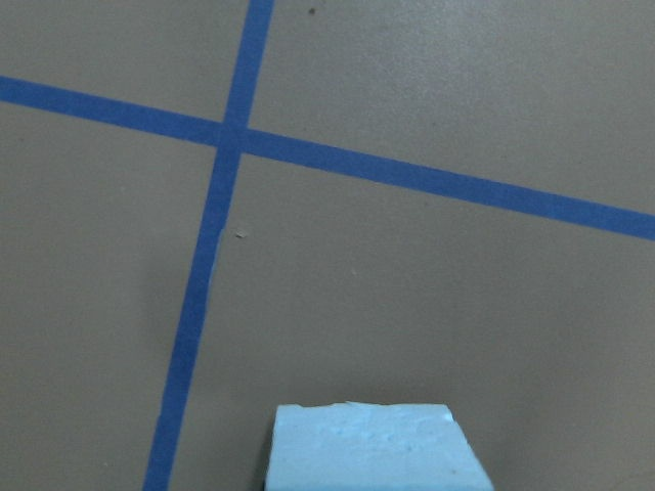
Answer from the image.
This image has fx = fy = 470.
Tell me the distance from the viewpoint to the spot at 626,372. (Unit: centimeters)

That's 19.2 cm.

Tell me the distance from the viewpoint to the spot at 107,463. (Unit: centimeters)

That's 19.0 cm.

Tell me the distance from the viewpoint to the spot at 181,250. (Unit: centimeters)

That's 19.1 cm.

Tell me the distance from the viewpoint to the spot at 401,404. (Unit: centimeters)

That's 18.7 cm.

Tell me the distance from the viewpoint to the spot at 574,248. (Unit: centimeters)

That's 19.3 cm.

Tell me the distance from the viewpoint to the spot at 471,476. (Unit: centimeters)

That's 13.9 cm.

